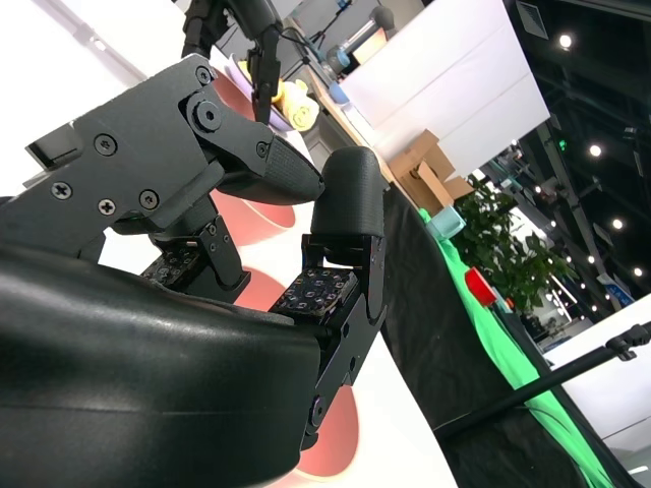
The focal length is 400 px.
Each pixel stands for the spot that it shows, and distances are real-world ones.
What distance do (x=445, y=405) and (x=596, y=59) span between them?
3.679 metres

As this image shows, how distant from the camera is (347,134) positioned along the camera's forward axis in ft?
5.938

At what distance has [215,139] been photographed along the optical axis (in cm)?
9.3

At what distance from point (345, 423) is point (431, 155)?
209.2 centimetres

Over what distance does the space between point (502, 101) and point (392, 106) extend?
2.151 feet

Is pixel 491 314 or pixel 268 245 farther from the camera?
pixel 491 314

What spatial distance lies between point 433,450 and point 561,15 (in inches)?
155.77

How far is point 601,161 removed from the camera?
4.006 m

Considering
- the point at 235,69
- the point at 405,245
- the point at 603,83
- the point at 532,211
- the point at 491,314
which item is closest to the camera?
the point at 235,69

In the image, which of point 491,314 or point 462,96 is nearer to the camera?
point 491,314

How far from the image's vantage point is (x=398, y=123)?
2192 mm

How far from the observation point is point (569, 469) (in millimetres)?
675

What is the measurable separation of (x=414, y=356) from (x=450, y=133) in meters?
1.713

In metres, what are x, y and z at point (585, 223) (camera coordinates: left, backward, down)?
(-2.874, -4.446, -0.265)

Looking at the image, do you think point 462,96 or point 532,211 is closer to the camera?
point 462,96

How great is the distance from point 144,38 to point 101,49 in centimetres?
15.4

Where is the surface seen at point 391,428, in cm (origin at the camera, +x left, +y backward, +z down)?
(-6.7, -42.4, 19.3)

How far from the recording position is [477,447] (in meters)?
0.767

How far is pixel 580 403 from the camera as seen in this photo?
5.560ft

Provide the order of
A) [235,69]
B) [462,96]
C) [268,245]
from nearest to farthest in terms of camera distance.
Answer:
[268,245]
[235,69]
[462,96]

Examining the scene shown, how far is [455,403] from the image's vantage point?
0.825 metres

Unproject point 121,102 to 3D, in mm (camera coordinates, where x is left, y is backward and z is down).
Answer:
(40, -77, -28)

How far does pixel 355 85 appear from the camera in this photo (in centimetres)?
204.2
